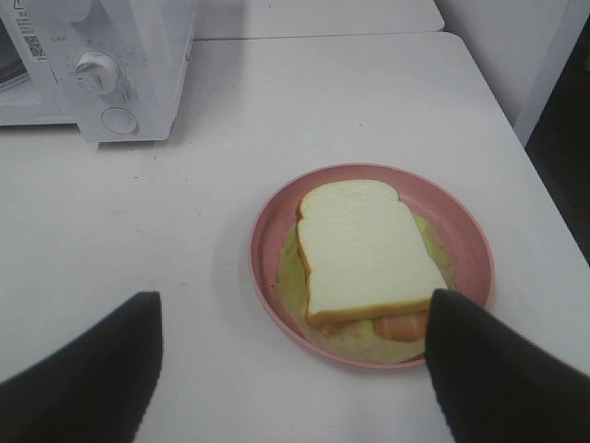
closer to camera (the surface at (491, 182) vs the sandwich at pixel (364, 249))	The sandwich at pixel (364, 249)
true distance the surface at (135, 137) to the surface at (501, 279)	40.3 centimeters
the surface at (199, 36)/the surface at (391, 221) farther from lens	The surface at (199, 36)
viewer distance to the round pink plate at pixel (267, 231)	43.5 centimeters
